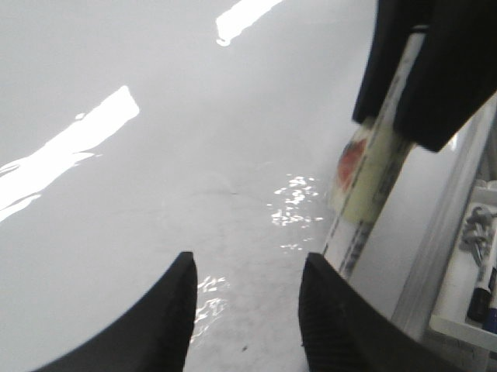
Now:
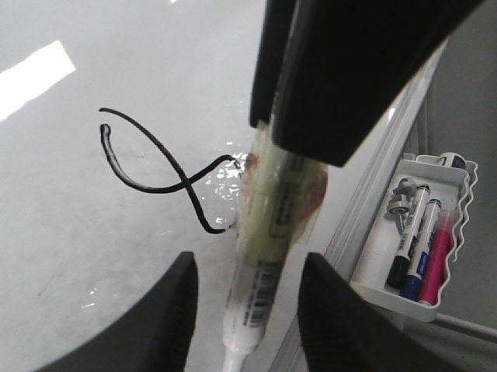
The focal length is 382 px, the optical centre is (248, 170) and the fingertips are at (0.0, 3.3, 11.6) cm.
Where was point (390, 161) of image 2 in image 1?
[463, 191]
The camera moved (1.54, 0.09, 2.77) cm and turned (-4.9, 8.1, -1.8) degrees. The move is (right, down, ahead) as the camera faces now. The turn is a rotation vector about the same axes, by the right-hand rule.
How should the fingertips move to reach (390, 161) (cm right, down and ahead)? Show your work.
Same point in image 1: (463, 191)
Lens distortion: small
Without the rotation = (463, 191) rotated by (4.9, -8.1, 1.8) degrees = (396, 163)
Shift in x = 396 - 390 = 6 px, too small to triangulate
Depth by eye ~ 30.2 cm
Right of the camera = (x - centre x) * depth / focal length = (390 - 248) * 30.2 / 382 = 11.2 cm
Down from the camera = (y - centre y) * depth / focal length = (161 - 170) * 30.2 / 382 = -0.7 cm
From the fingertips = (right, down, depth) - fingertips = (11.2, -0.7, 30.2) - (0.0, 3.3, 11.6) = (11.2, -4.0, 18.6) cm
Is that point where the fingertips would close? no
